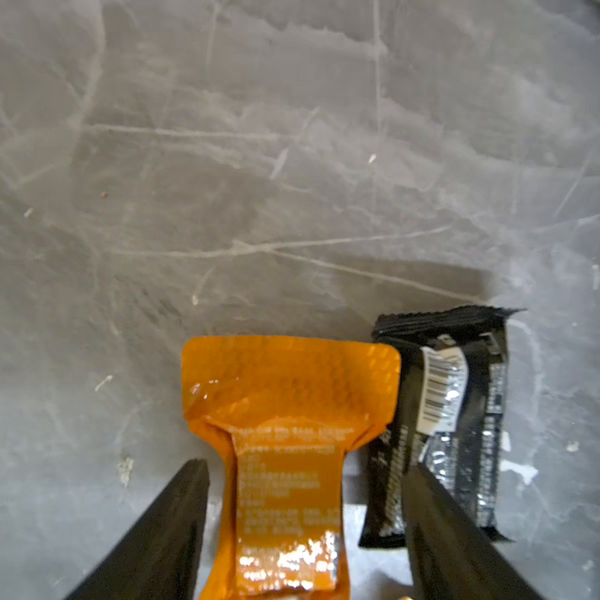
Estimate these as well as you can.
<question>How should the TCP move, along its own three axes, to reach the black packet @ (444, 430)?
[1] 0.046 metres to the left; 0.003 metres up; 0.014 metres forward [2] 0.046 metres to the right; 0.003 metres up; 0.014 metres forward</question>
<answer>[2] 0.046 metres to the right; 0.003 metres up; 0.014 metres forward</answer>
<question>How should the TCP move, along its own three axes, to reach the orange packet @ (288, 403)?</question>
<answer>0.003 metres to the left; 0.010 metres up; 0.018 metres forward.</answer>
